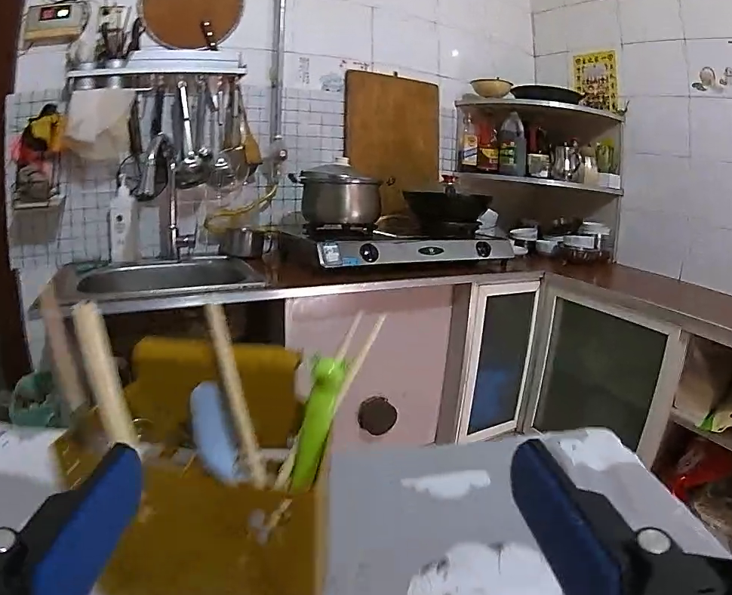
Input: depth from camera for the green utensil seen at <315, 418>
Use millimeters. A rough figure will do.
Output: 254 millimetres
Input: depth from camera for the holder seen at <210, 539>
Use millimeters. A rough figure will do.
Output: 208 millimetres
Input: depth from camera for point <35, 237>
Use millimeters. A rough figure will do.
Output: 1240 millimetres
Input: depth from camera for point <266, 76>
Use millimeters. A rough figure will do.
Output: 1482 millimetres
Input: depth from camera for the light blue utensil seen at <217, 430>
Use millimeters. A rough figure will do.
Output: 248 millimetres
